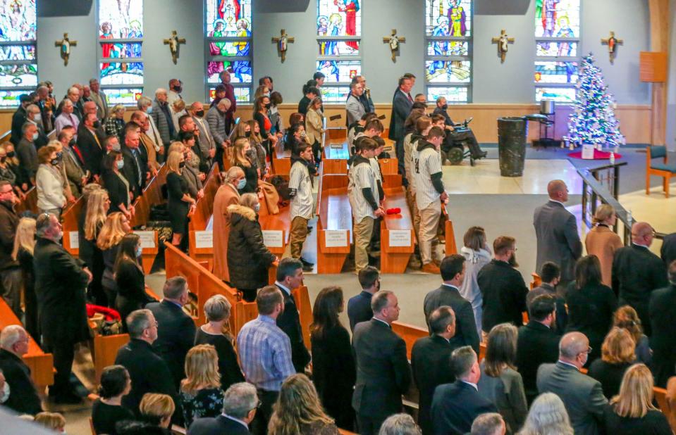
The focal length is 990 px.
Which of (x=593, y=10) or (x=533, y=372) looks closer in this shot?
(x=533, y=372)

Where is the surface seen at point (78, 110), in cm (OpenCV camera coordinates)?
(-375, -156, 1434)

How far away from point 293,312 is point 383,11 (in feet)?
46.5

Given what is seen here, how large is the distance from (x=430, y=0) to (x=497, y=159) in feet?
13.4

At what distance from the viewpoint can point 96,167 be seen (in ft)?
39.0

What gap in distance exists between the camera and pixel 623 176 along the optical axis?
54.5 feet

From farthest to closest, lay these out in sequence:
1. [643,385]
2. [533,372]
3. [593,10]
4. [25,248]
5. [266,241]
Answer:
1. [593,10]
2. [266,241]
3. [25,248]
4. [533,372]
5. [643,385]

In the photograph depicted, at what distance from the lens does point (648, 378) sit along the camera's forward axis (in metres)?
4.88

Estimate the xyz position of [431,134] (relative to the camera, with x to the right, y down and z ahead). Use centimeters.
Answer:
(99, -89, 1053)

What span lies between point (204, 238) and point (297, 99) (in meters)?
9.65

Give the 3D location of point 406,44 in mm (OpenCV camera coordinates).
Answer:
(1372, -3472, 19875)

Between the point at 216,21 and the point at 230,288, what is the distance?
44.1ft

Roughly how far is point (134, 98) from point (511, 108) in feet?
25.1

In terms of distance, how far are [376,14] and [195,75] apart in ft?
12.6

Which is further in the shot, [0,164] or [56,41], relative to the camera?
[56,41]

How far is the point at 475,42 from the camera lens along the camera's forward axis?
782 inches

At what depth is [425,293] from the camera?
10148 millimetres

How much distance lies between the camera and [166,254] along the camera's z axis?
9641 millimetres

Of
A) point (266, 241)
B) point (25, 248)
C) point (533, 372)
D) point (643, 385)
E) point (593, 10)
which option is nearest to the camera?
point (643, 385)

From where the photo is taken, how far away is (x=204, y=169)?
12820mm

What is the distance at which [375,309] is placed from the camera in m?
5.75

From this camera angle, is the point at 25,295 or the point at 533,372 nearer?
the point at 533,372

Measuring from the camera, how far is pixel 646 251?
733 centimetres
